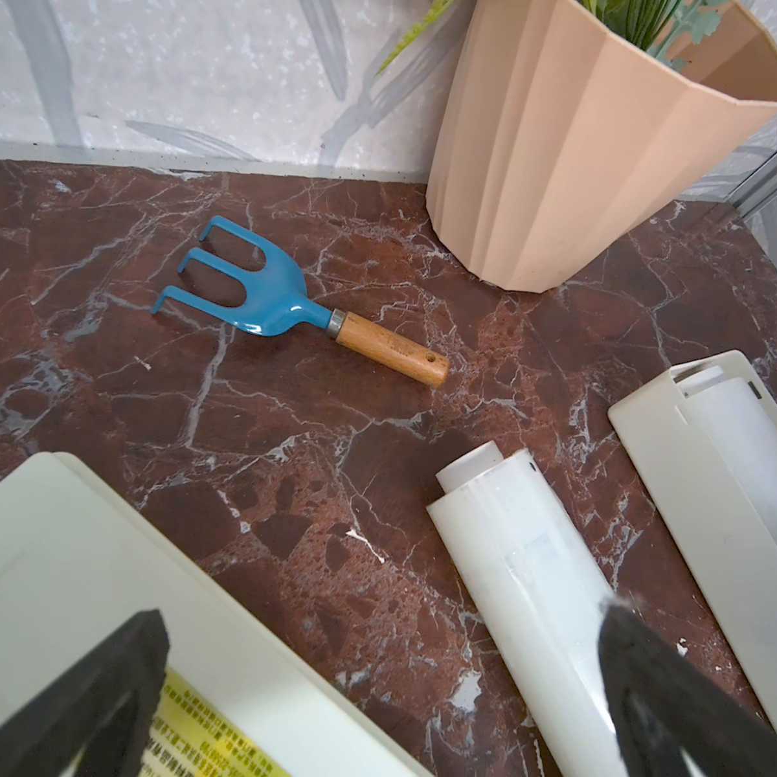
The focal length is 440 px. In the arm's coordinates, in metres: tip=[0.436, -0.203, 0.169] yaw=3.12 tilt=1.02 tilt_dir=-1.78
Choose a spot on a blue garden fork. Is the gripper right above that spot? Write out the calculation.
Blue garden fork: at (275, 305)
Going straight down, the gripper lands at: (289, 646)
Offset right in the image ≈ -0.031 m
Offset up in the image ≈ 0.181 m
Image right, in the arm's axes = (cos(yaw), sin(yaw)) = (cos(3.12), sin(3.12)) = (-1.000, 0.022)
Image up, in the arm's axes = (-sin(yaw), cos(yaw)) = (-0.022, -1.000)
Move = offset right * image right + offset up * image up = -0.031 * (-1.000, 0.022) + 0.181 * (-0.022, -1.000) = (0.027, -0.182) m
Target = tip + move = (0.436, -0.203) + (0.027, -0.182) = (0.463, -0.385) m
Length of the move = sqrt(0.027^2 + (-0.182)^2) = 0.184 m
Lined up (within 0.02 m)? 0.184 >= 0.02, so no
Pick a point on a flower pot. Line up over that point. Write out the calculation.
Flower pot: at (582, 133)
Going straight down, the gripper lands at: (289, 646)
Offset right in the image ≈ 0.122 m
Offset up in the image ≈ 0.237 m
Image right, in the arm's axes = (cos(yaw), sin(yaw)) = (cos(3.12), sin(3.12)) = (-1.000, 0.022)
Image up, in the arm's axes = (-sin(yaw), cos(yaw)) = (-0.022, -1.000)
Move = offset right * image right + offset up * image up = 0.122 * (-1.000, 0.022) + 0.237 * (-0.022, -1.000) = (-0.127, -0.234) m
Target = tip + move = (0.436, -0.203) + (-0.127, -0.234) = (0.309, -0.437) m
Length of the move = sqrt((-0.127)^2 + (-0.234)^2) = 0.266 m
Lined up already (within 0.02 m)? 0.266 >= 0.02, so no
